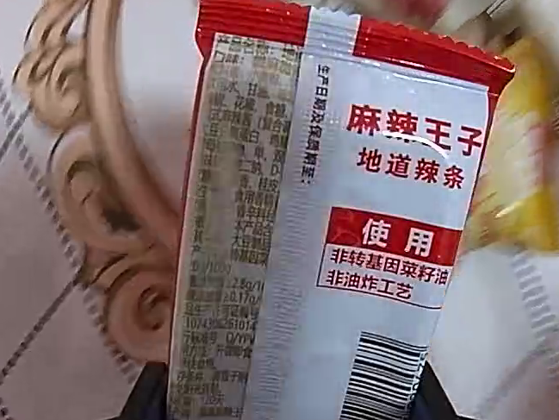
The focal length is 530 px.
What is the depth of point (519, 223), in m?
0.181
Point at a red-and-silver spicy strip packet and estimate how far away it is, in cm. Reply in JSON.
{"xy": [322, 267], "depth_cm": 8.8}
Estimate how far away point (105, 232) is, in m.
0.182
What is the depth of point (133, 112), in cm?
17.9
